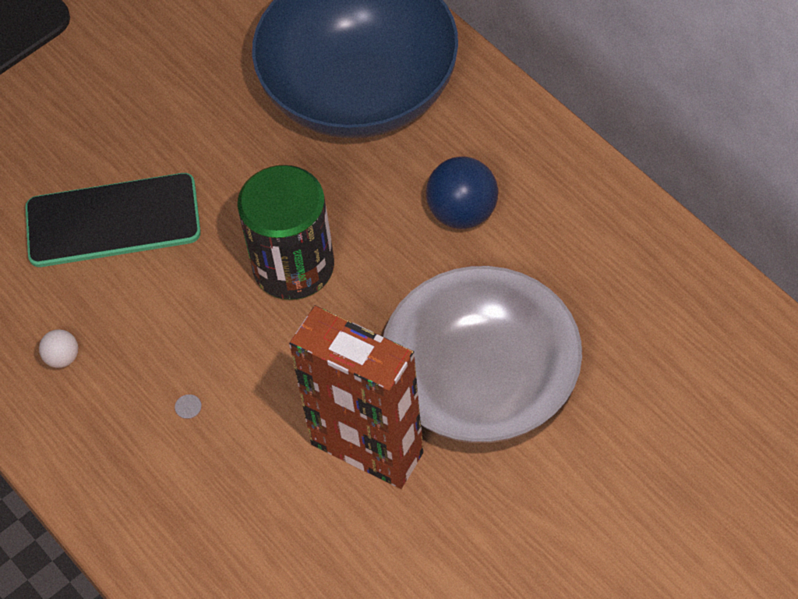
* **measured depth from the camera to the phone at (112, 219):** 1.61m.
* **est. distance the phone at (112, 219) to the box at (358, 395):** 0.38m.
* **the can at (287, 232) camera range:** 1.47m.
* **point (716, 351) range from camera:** 1.51m.
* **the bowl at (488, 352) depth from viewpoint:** 1.52m.
